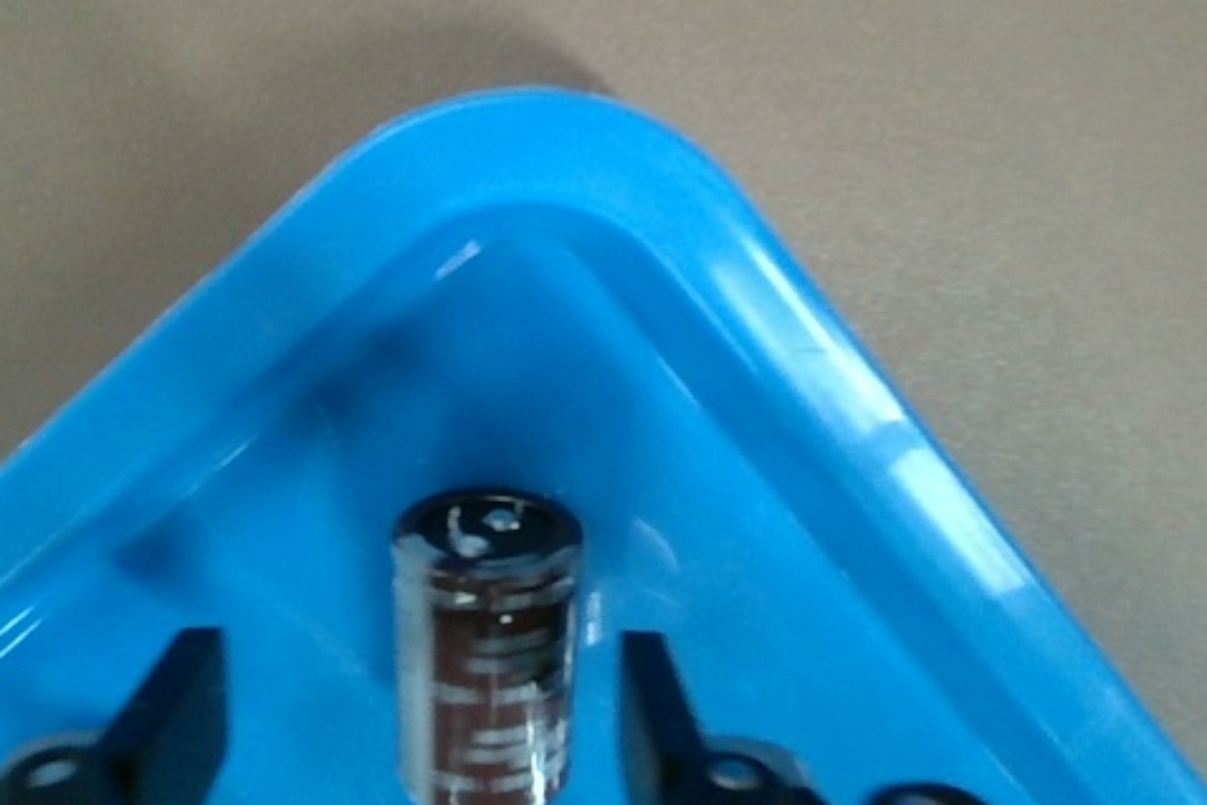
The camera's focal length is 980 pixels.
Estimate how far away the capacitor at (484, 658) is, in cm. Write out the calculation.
Physical size ≈ 2.7 cm
Endpoints: (398, 658), (573, 658)
Size in the image = 573 - 398 = 175 px
Distance = focal length * physical size / size in the image = 980 * 2.7 / 175 = 15.1 cm
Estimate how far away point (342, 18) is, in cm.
15.0
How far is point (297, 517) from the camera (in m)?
0.171
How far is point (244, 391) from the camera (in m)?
0.136
